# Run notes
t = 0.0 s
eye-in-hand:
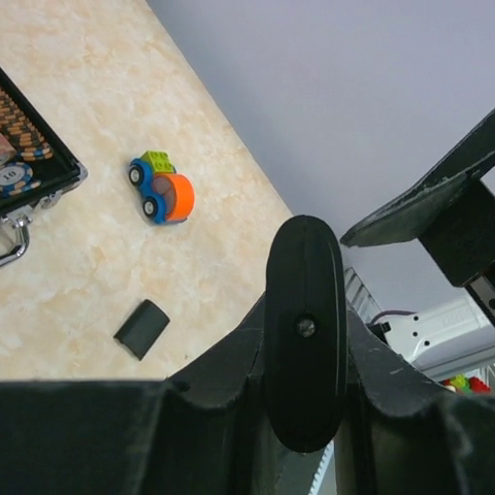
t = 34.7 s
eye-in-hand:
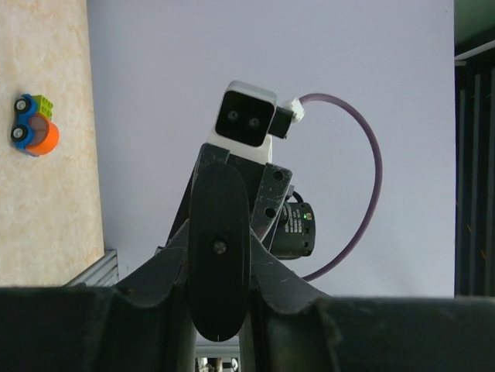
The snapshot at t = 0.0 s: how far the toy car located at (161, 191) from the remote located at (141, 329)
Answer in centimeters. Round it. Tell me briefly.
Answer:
Best guess: 18 cm.
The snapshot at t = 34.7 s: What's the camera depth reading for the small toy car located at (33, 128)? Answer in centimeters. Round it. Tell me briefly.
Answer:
Depth: 54 cm.
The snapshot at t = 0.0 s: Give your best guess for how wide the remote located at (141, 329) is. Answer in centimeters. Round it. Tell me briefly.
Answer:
Approximately 4 cm.
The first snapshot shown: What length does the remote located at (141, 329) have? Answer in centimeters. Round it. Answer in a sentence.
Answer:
It's 6 cm long.
